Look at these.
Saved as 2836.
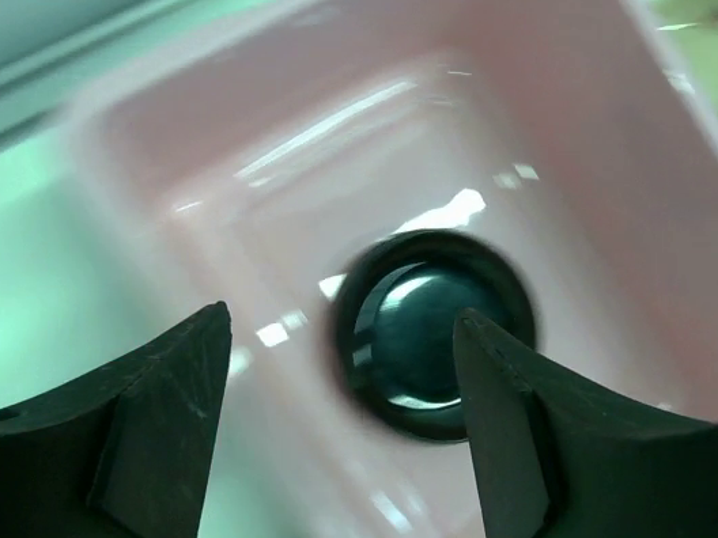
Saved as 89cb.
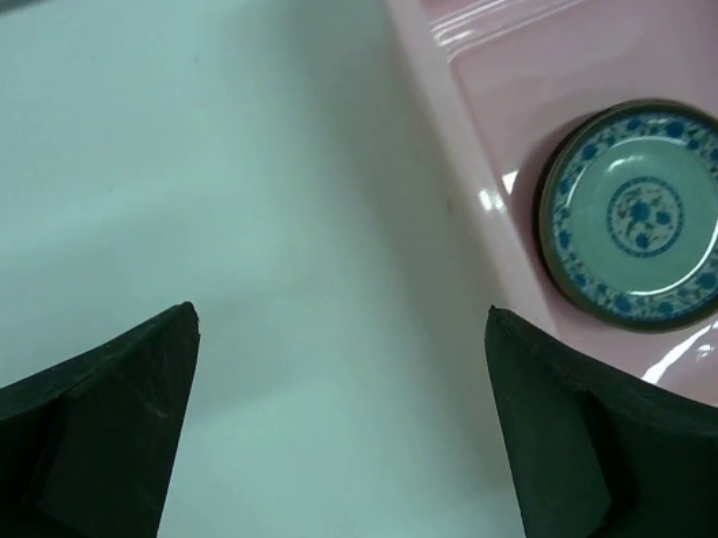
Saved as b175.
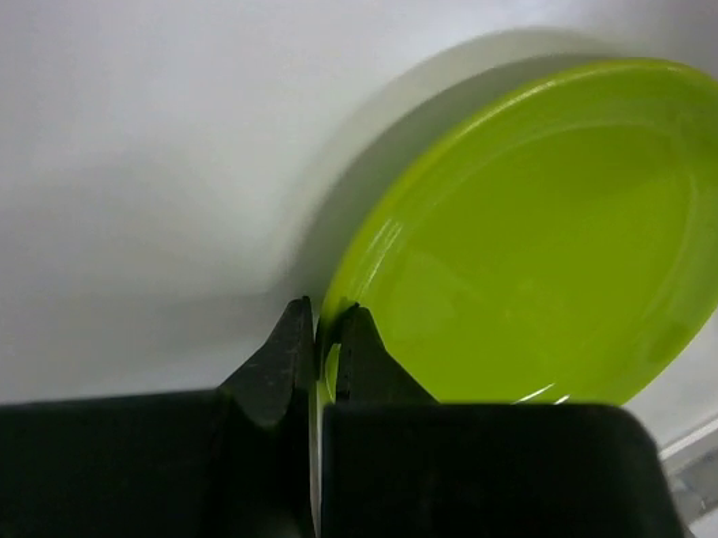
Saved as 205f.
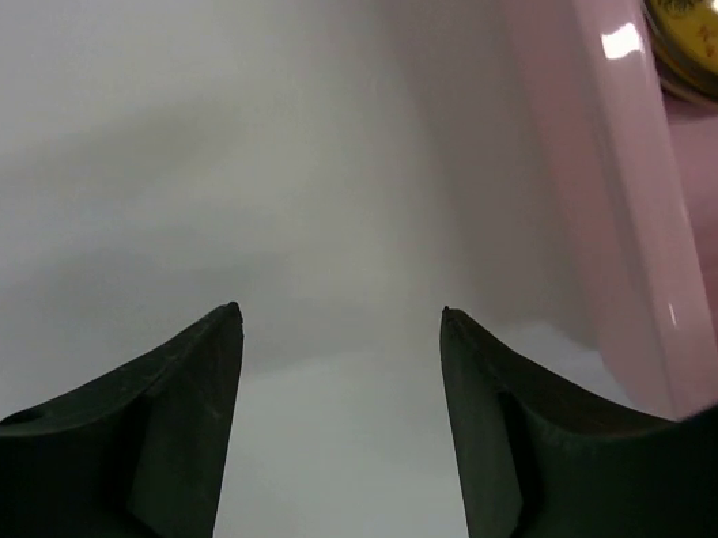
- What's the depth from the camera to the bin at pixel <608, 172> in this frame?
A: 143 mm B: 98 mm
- A
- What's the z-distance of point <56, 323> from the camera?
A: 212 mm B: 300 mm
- B
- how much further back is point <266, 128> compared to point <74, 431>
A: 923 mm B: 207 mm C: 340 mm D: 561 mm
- B
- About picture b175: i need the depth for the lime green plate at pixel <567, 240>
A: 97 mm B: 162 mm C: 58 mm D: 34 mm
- B
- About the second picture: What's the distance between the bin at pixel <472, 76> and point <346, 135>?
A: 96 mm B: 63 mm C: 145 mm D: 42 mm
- A
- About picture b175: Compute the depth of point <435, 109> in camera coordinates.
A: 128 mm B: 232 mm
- A
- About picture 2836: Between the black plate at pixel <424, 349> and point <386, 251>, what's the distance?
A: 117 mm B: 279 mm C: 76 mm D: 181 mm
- C
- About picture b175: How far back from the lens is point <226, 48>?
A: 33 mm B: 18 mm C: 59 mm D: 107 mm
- D
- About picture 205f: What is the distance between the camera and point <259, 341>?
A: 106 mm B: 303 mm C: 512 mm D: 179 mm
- B
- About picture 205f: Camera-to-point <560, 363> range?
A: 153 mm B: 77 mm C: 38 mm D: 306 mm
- D
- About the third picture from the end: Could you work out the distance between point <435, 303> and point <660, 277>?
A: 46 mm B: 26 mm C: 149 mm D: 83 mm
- C
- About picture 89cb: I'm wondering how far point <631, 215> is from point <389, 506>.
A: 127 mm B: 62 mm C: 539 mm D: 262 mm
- D
